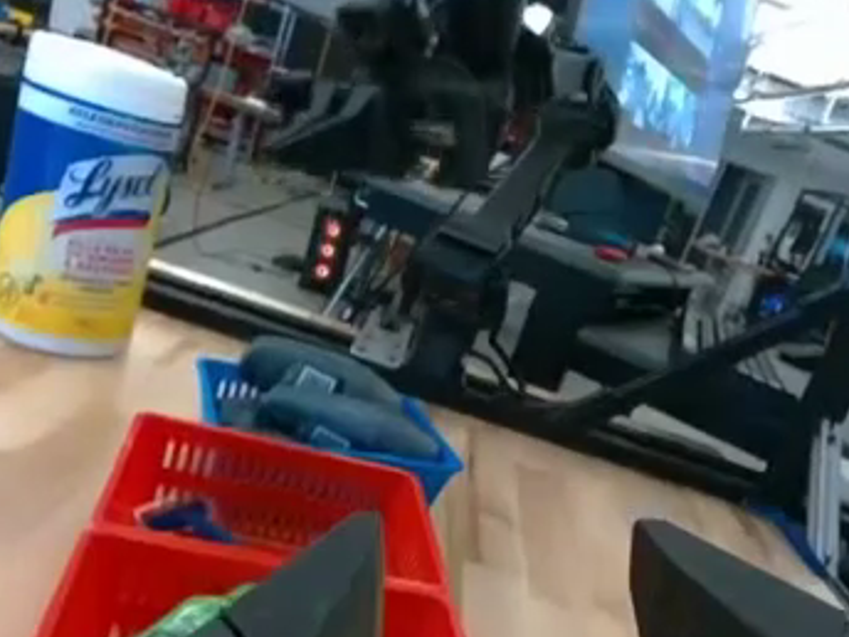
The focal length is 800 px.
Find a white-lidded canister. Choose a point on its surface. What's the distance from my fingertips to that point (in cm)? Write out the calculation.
Where the fingertips would meet: at (510, 551), depth ≈ 11.0 cm
White-lidded canister: at (97, 127), depth ≈ 55.9 cm
Ahead = object depth − fingertip depth = 55.9 − 11.0 = 44.9 cm
Right of the fingertips ≈ -24.8 cm
Down from the fingertips ≈ -21.9 cm
Straight-line distance = √(ahead² + right² + down²) = √(44.9² + (-24.8)² + (-21.9)²) = 55.8 cm
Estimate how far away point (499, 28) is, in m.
0.528
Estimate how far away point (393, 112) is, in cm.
51.7
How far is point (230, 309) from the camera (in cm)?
82.6
